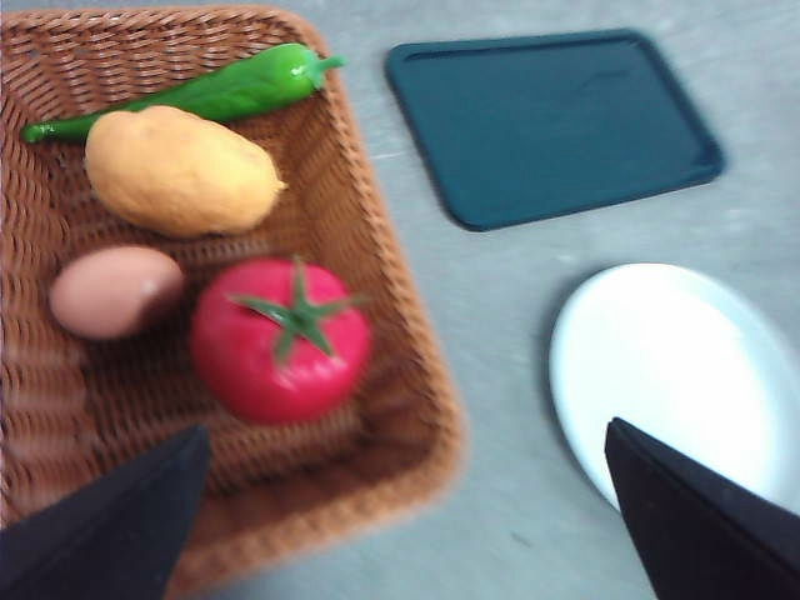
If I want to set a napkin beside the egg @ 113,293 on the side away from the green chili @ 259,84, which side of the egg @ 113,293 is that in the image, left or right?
left
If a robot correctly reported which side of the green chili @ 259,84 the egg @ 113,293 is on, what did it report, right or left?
left
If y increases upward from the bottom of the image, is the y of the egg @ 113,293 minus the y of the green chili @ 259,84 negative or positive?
negative
